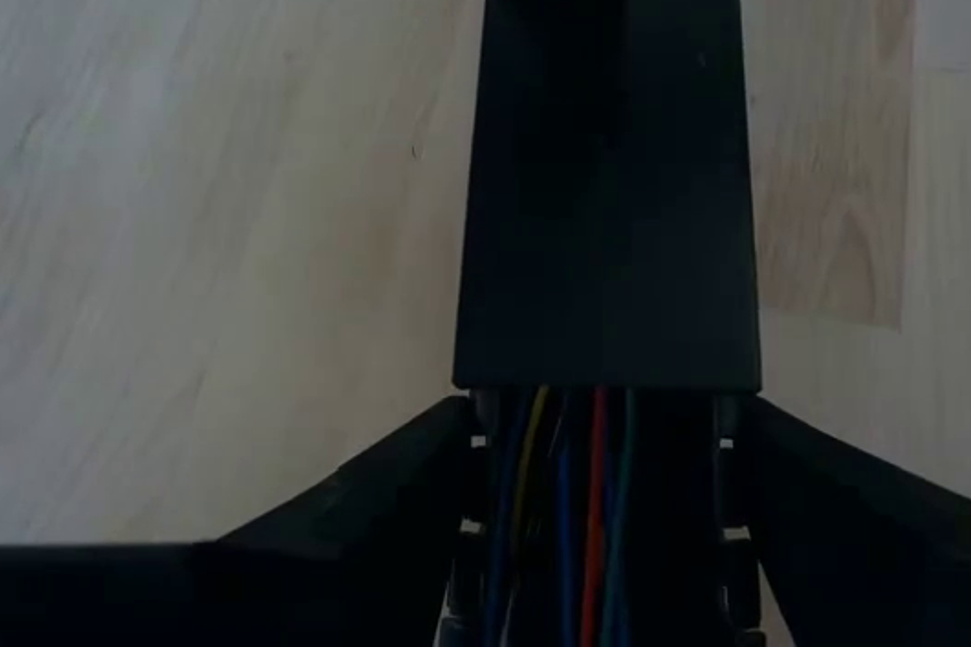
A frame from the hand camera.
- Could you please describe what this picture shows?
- A dim view looking down at a pale wood-grain surface, with a dark rectangular panel, several coloured wires running out from under its edge, and dark angled parts on either side.
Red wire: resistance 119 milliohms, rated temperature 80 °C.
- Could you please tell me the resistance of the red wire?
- 119 milliohms
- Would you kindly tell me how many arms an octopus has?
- Eight arms
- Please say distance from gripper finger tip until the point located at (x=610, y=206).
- The point located at (x=610, y=206) is 1.6 inches away.
